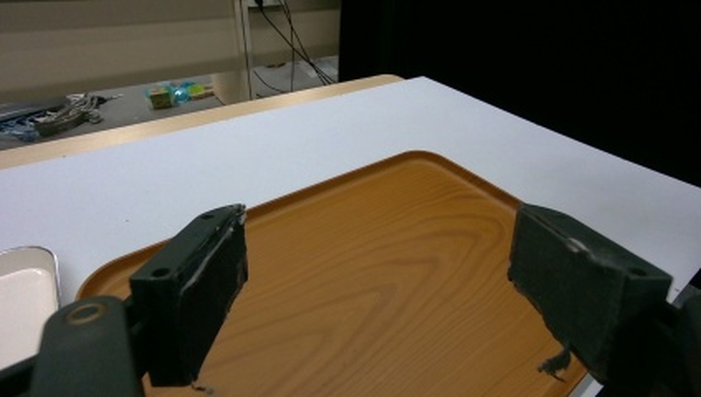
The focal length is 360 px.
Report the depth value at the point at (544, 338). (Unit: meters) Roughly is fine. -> 0.25
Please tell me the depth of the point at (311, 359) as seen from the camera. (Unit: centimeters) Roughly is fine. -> 24
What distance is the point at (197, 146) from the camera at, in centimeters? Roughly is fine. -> 46
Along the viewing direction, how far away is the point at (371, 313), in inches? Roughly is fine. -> 10
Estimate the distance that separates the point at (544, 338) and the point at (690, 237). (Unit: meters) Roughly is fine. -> 0.23
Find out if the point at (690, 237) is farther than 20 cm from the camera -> yes
